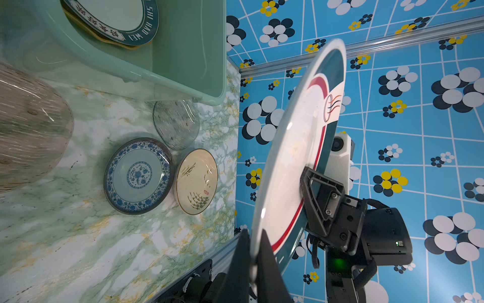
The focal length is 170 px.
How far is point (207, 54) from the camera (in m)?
0.362
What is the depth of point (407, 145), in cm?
58.7
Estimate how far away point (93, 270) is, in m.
0.295
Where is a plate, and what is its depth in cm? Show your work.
Location: (140, 169)
Edge pixels: (107, 165), (170, 187)
Size in pixels = sqrt((170 - 107)^2 + (187 - 165)^2) = 67 px
True size: about 14.5 cm
Distance from the camera = focal length * true size / size in pixels = 170 * 14.5 / 67 = 36.8 cm
